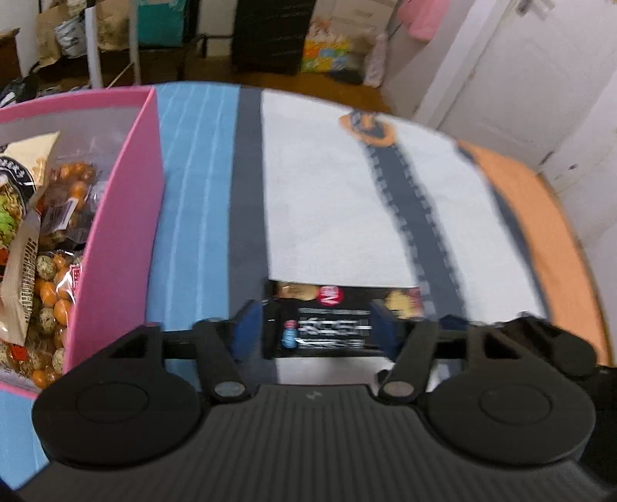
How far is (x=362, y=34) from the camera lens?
1.361 metres

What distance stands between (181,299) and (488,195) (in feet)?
1.319

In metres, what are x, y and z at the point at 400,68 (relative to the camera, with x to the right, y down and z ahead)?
(0.459, -0.897, 1.289)

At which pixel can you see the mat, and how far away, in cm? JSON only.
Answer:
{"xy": [193, 193], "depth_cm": 24.8}

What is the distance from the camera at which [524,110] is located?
3.447 feet

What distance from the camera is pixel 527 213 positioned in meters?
0.363

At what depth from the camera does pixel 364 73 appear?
1.504 m

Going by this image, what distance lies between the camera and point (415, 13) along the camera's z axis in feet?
3.121

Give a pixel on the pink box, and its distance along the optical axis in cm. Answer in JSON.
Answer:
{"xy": [116, 232], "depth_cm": 11.9}

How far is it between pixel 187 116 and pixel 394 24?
5.147 feet

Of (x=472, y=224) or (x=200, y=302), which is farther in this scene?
(x=472, y=224)

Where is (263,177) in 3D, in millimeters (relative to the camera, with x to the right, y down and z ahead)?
(-49, -60, 279)

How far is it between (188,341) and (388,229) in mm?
227

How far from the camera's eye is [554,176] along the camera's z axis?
50.27 inches

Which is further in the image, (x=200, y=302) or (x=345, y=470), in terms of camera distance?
(x=200, y=302)

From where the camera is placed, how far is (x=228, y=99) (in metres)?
0.344

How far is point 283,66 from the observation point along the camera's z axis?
129.7cm

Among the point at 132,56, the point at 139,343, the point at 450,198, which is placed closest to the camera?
the point at 139,343

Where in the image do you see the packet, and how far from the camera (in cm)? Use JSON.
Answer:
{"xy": [332, 321], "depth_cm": 19.9}

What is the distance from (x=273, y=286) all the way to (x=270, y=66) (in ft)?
4.641
